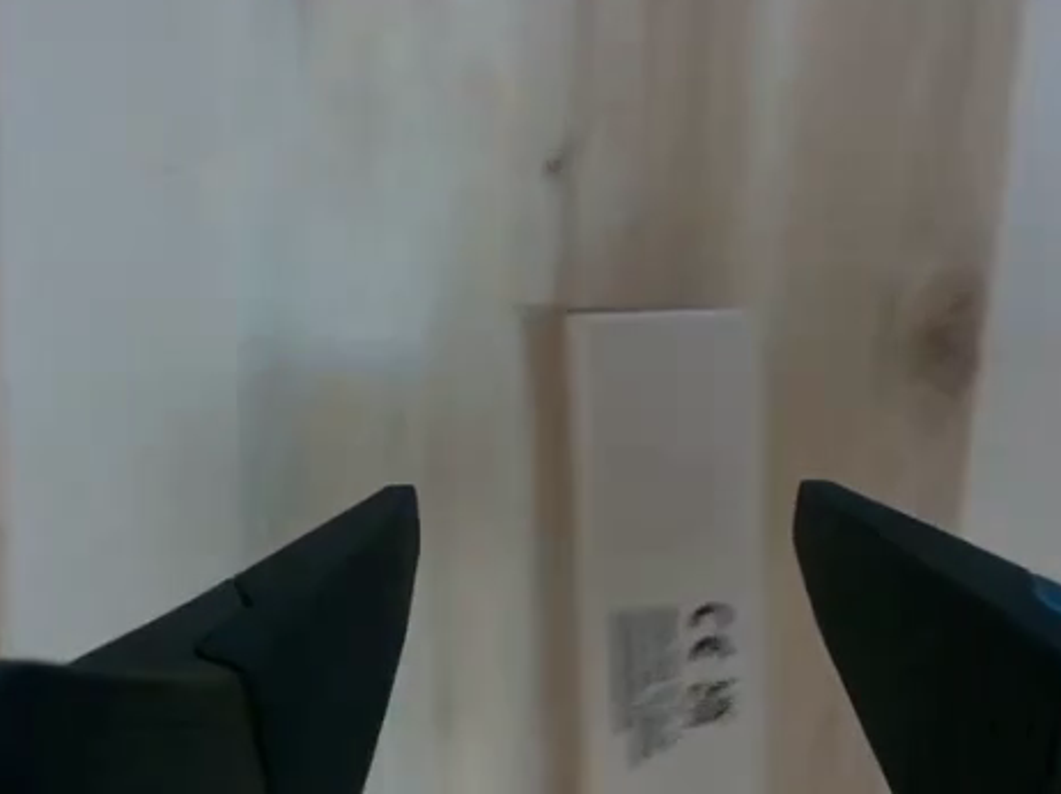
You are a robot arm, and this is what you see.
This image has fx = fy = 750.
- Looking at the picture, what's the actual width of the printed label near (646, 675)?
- 21 mm
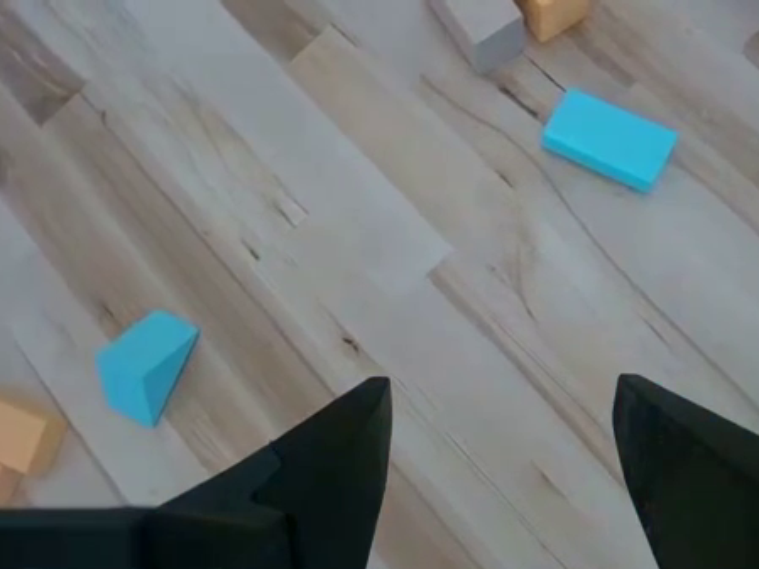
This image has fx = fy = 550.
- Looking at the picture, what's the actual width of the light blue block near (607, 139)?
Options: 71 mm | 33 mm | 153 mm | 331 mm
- 33 mm
